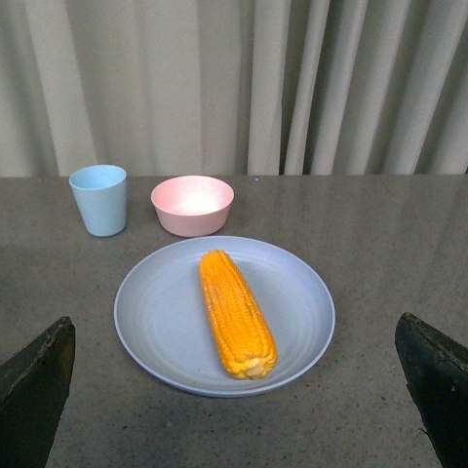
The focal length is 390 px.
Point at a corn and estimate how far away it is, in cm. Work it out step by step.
Pixel: (244, 338)
Opposite edges: (209, 323), (258, 307)
Size in the image = √((258 - 209)² + (323 - 307)²) = 52 px
Physical size ≈ 4.8 cm
Distance from the camera = focal length · physical size / size in the image = 390 · 4.8 / 52 = 36.0 cm
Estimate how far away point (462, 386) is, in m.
0.077
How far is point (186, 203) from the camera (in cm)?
59.9
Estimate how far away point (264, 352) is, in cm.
32.8
